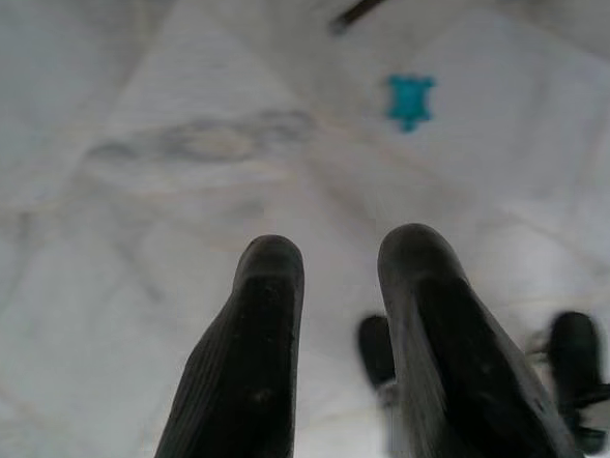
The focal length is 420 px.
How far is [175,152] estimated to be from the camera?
28.52 inches

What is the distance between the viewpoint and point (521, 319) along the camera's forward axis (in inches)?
23.97

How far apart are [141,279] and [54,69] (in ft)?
1.572

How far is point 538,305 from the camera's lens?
1.997ft

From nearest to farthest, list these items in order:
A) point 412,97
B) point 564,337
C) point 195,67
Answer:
point 564,337 → point 412,97 → point 195,67

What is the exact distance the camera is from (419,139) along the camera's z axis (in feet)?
2.137

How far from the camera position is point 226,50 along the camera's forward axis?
2.473 ft

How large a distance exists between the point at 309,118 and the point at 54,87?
0.531 meters

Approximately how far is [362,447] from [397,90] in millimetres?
535

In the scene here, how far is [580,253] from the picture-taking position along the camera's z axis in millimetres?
610

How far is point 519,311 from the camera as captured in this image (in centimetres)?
61.0

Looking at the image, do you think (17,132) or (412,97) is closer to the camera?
(412,97)

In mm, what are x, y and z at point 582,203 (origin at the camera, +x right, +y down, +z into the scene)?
(416, -38, 619)

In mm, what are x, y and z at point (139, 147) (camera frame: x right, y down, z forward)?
(-296, -145, 758)

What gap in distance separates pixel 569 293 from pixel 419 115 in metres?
0.345

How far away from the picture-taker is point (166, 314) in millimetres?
671

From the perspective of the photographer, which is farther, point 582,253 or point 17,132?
point 17,132

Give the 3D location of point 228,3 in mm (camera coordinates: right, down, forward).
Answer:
(-142, -417, 783)

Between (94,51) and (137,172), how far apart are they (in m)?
0.285

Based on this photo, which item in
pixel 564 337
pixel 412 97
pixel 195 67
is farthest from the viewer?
pixel 195 67

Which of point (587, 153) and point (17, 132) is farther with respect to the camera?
point (17, 132)

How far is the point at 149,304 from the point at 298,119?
381mm

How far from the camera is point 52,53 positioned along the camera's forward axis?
840mm
